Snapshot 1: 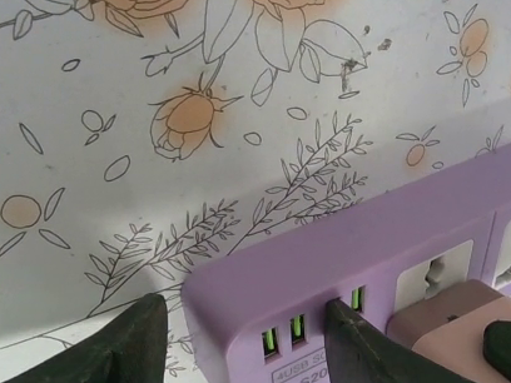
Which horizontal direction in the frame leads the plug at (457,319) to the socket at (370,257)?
left

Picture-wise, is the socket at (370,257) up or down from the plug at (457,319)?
up

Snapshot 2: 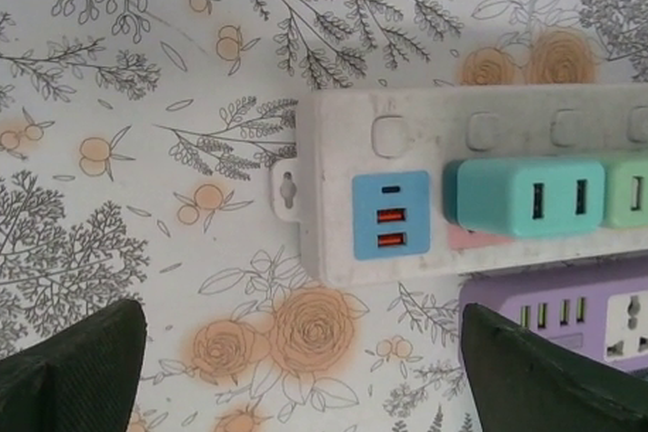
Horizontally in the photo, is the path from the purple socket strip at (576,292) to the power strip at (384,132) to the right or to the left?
left

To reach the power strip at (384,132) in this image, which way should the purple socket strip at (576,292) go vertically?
up

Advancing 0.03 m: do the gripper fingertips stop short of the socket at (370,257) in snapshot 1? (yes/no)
no

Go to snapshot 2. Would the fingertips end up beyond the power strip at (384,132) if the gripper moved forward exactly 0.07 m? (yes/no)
no

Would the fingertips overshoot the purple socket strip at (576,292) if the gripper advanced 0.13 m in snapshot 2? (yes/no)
yes

